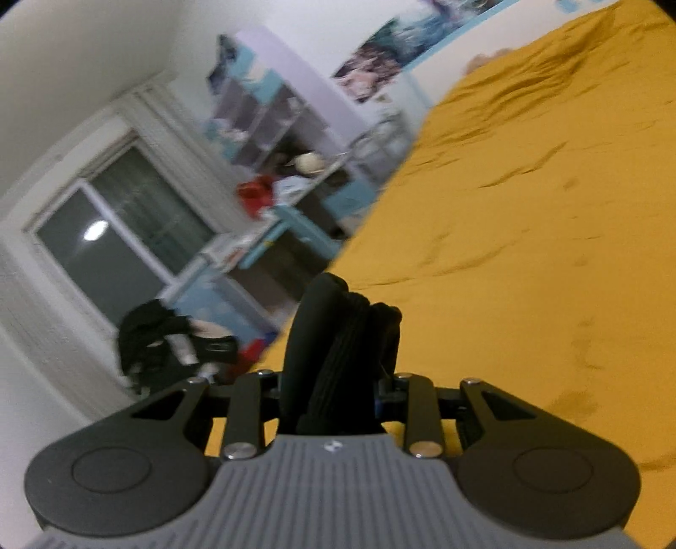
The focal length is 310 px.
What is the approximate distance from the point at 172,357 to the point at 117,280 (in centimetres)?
101.3

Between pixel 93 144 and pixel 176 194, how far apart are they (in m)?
1.07

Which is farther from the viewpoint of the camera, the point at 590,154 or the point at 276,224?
the point at 276,224

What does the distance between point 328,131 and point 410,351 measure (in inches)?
72.78

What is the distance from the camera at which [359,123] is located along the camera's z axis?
6.531ft

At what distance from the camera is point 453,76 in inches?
53.35

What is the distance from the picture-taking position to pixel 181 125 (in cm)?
252.5

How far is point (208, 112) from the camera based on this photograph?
8.595 feet

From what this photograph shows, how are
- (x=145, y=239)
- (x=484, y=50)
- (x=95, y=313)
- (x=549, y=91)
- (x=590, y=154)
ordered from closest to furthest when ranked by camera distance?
1. (x=590, y=154)
2. (x=549, y=91)
3. (x=484, y=50)
4. (x=95, y=313)
5. (x=145, y=239)

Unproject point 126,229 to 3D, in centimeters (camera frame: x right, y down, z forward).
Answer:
(-190.0, -50.1, 239.0)

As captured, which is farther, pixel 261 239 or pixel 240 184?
pixel 240 184

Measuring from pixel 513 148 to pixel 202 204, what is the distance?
263.9cm

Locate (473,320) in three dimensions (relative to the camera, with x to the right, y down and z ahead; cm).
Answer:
(20.5, 5.3, 44.3)

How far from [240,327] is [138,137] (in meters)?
2.15

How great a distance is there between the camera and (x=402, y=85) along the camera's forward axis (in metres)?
1.60

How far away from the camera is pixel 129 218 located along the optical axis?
8.064 feet

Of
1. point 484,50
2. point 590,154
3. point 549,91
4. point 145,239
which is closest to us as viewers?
point 590,154

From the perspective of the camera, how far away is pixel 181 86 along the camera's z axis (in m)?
2.53

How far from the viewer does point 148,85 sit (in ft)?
7.68

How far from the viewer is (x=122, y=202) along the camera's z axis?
2421 millimetres

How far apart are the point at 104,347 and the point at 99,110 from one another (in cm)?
230.8

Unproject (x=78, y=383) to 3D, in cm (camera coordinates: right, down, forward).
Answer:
(-208.8, 80.1, 184.5)

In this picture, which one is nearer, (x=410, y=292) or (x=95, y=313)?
(x=410, y=292)
